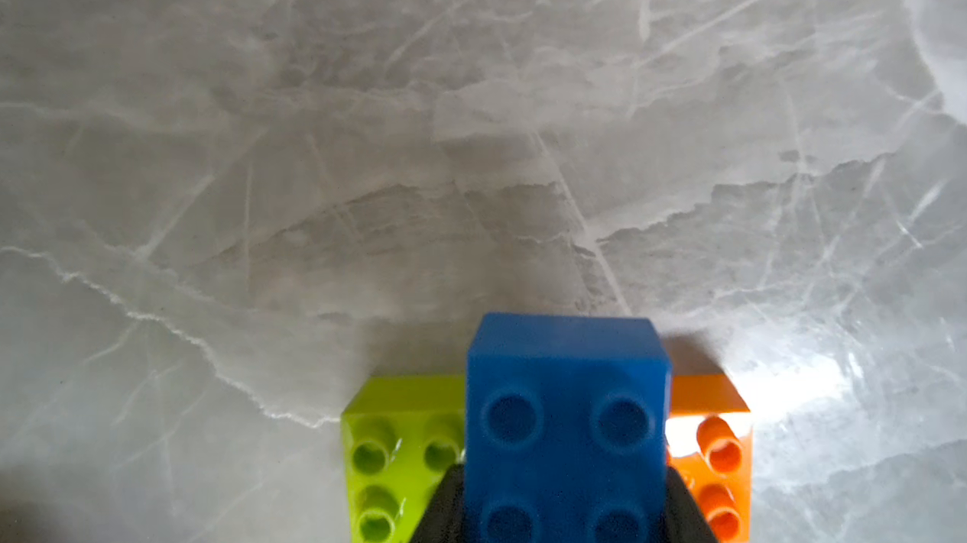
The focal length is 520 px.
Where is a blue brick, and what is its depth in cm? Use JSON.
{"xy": [564, 379], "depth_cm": 8.2}
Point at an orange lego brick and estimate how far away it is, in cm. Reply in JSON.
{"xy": [707, 428], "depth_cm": 12.0}
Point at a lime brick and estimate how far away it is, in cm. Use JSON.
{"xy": [406, 412], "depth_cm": 12.1}
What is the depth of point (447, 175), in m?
0.131
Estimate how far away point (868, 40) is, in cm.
12.8
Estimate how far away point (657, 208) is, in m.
0.133
